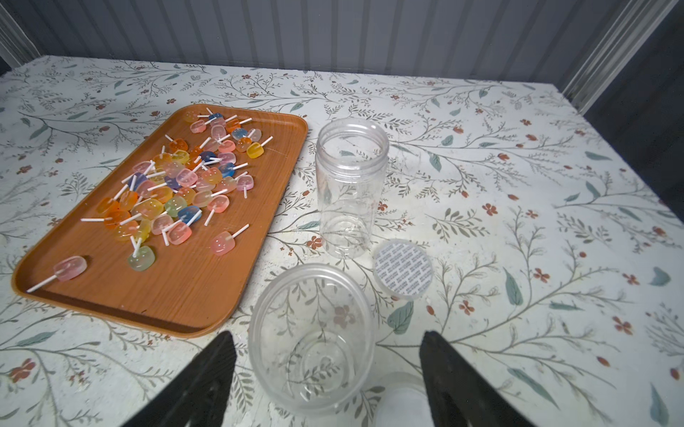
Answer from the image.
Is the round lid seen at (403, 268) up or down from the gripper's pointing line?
down
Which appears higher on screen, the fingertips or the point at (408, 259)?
the point at (408, 259)
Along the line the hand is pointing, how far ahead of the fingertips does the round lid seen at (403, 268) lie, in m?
0.116 metres
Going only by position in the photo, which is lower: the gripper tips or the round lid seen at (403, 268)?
the gripper tips
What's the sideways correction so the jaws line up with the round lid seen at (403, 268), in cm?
right 6.6 centimetres
